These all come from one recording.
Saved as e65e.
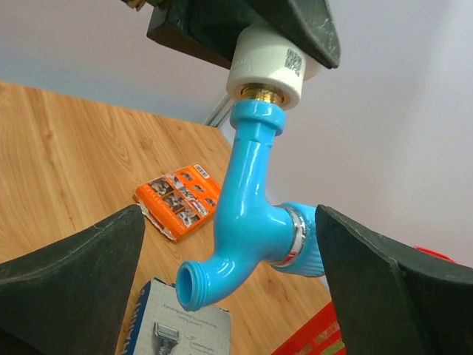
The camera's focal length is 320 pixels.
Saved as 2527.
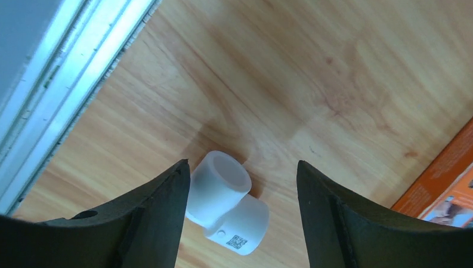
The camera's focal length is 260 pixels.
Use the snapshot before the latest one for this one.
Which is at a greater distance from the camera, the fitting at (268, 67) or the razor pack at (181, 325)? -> razor pack
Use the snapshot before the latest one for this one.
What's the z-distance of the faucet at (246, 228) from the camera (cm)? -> 13.1
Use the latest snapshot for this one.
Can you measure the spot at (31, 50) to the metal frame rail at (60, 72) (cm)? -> 1.8
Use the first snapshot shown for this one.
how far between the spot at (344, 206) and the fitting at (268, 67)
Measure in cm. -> 58.0
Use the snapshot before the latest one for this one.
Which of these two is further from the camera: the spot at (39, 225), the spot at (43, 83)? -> spot at (43, 83)
